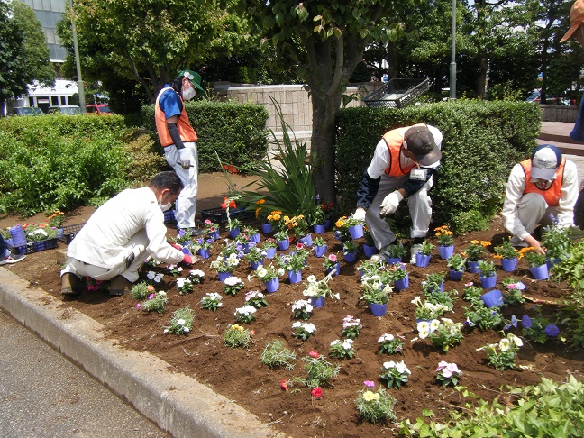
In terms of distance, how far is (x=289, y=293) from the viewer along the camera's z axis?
427 centimetres

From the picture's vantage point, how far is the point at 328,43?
19.4 ft

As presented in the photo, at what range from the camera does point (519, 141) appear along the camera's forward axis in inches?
230

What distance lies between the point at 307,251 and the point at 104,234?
1.72 meters

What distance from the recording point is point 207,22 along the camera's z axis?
11.8 m

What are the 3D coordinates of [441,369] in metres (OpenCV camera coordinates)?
(0.79, 0.80, 2.89)

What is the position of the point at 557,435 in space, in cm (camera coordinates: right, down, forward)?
(88, 72, 180)

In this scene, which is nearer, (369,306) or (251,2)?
(369,306)

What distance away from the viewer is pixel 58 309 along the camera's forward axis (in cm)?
439

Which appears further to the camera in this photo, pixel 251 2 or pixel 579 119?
pixel 251 2

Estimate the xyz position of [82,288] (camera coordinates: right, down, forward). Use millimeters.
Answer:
(-1852, 617, 4809)

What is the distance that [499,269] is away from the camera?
14.4ft

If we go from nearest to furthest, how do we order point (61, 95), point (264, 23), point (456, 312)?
1. point (456, 312)
2. point (264, 23)
3. point (61, 95)

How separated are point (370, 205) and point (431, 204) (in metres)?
0.56

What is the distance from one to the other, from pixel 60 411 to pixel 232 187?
3.99 meters

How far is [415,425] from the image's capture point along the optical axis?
2332 mm

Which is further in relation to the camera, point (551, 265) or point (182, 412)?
point (551, 265)

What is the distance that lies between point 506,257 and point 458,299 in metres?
0.71

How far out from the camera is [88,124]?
12758 mm

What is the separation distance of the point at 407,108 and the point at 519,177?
4.12 feet

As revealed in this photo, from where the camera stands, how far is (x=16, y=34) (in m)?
21.4

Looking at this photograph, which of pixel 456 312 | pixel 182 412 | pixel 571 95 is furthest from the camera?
pixel 571 95

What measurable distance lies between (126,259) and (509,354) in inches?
119
